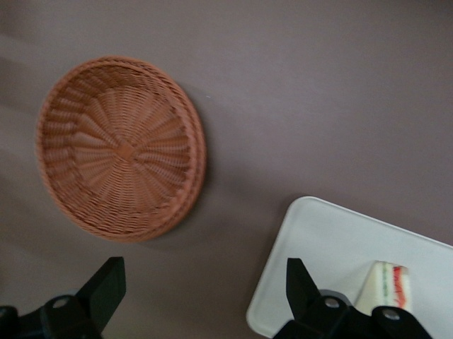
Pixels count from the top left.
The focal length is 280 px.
Do you know how far the fingertips are from the basket located at <121, 148>? Answer in a sentence.

The basket located at <121, 148> sits 14.4 inches from the gripper's fingertips.

Do you know how far the fingertips are from the sandwich located at <388, 282>? Answer in a sentence.

The sandwich located at <388, 282> sits 15.9 inches from the gripper's fingertips.

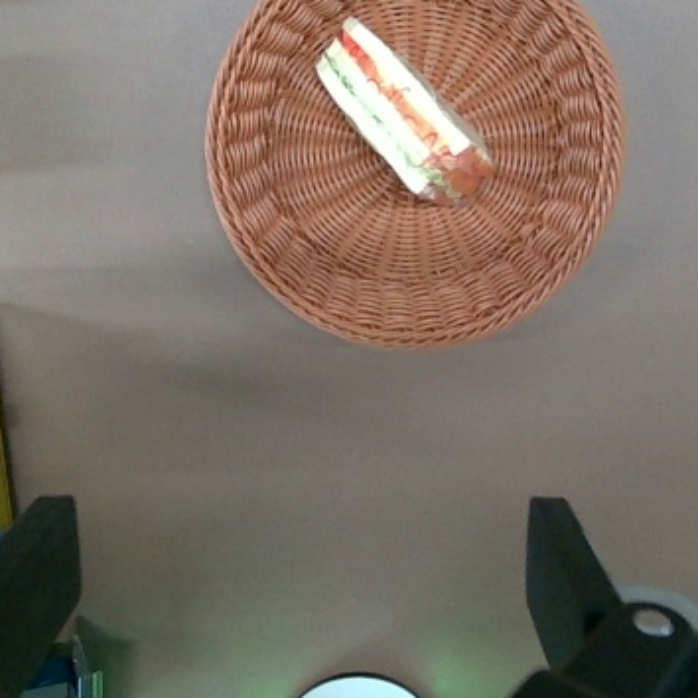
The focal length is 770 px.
Do you know how far the fingertips are from the basket located at <284, 235>? Answer in a sentence.

The basket located at <284, 235> sits 17.0 inches from the gripper's fingertips.

Do you know how far the fingertips are from the sandwich located at <403, 113>? Answer in a sentence.

The sandwich located at <403, 113> sits 14.0 inches from the gripper's fingertips.

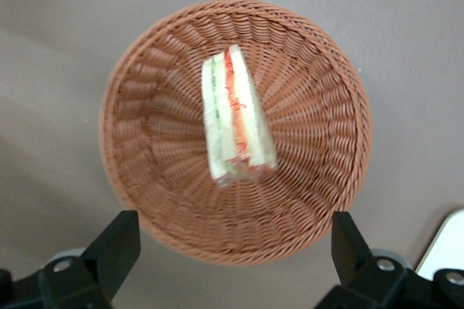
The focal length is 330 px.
Do you know how far the fingertips are from the sandwich located at <236, 116>? Answer in a sentence.

The sandwich located at <236, 116> sits 5.9 inches from the gripper's fingertips.

Do you know how far the fingertips are from the reddish-brown wicker basket located at <320, 157>? Answer in a sentence.

The reddish-brown wicker basket located at <320, 157> sits 9.8 inches from the gripper's fingertips.

